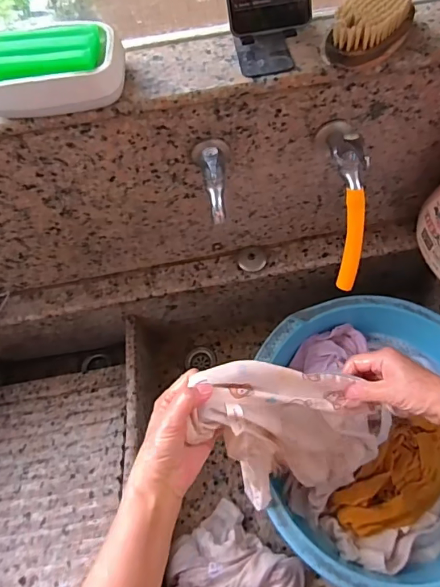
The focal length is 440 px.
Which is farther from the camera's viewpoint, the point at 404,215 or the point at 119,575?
the point at 404,215

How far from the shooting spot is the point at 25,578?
24.74 inches

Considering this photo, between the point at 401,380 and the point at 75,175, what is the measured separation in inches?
16.87

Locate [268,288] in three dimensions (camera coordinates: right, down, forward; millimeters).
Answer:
(87, -14, 787)

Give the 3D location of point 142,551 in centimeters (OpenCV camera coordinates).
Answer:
(-6.4, 21.3, 41.6)

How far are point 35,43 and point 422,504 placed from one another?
2.391 feet

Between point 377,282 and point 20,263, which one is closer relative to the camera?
point 20,263

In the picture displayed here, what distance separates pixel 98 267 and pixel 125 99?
0.331 meters

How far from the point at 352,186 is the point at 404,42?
16.0cm

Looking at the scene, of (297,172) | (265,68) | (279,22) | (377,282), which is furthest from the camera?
(377,282)

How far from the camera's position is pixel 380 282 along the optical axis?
86.1cm

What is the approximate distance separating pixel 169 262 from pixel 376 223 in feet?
1.131

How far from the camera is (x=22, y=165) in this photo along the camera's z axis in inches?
19.44

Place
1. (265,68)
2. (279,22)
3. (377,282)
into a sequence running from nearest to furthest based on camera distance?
(279,22) < (265,68) < (377,282)

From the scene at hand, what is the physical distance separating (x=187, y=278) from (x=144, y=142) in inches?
10.60

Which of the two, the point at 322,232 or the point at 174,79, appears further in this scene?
the point at 322,232

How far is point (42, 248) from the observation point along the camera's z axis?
25.25 inches

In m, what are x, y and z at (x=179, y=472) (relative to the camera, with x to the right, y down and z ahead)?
(-0.037, 0.168, 0.459)

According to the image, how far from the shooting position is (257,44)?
437 millimetres

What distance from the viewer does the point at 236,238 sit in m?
0.689

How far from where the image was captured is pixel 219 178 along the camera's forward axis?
47.0 cm

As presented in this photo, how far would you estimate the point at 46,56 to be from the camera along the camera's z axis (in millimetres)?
381

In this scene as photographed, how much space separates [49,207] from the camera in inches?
22.11
